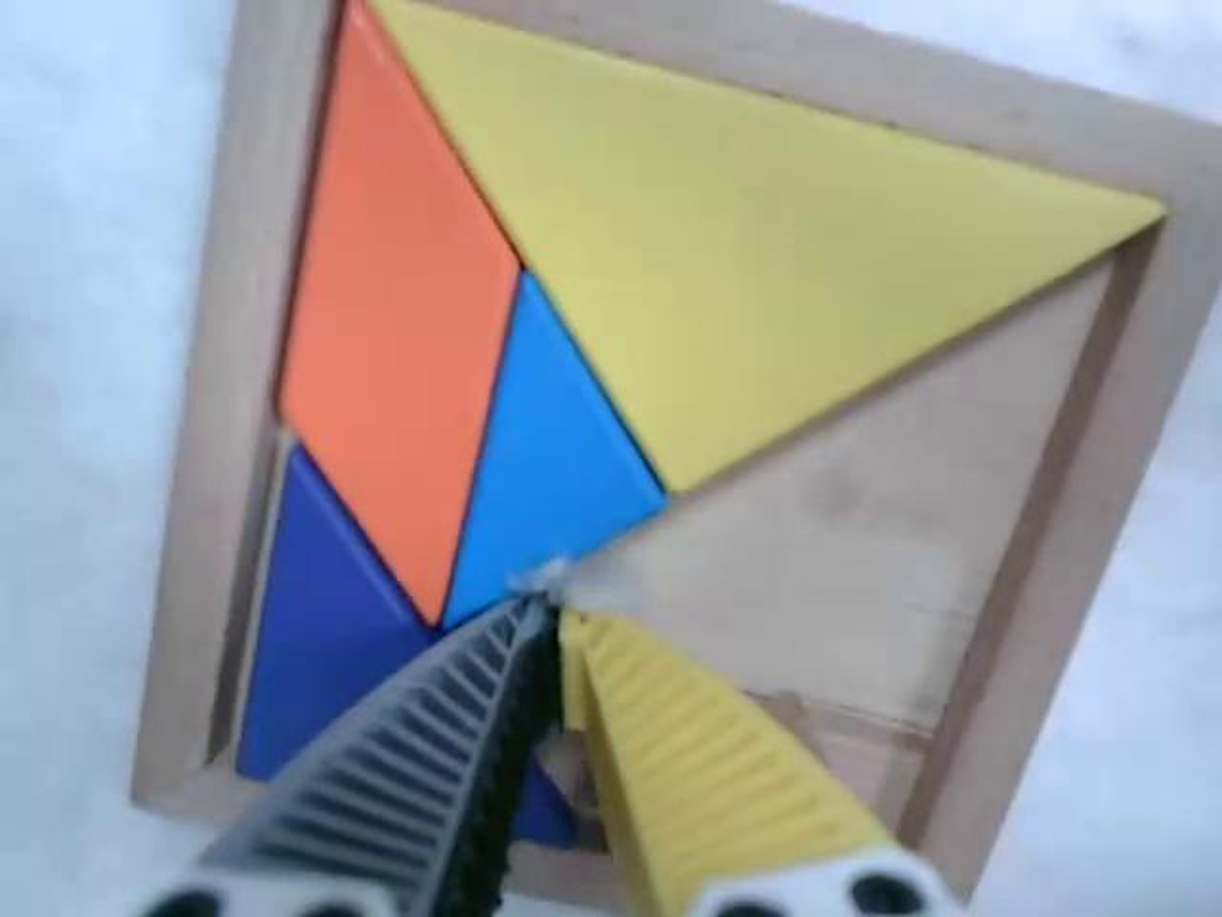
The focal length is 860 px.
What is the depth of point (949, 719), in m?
0.12
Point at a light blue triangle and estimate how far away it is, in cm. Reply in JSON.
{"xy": [566, 482], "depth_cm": 10.8}
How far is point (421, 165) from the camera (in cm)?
10.0
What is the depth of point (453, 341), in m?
0.10
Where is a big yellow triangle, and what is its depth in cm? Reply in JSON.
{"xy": [749, 256], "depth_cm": 10.2}
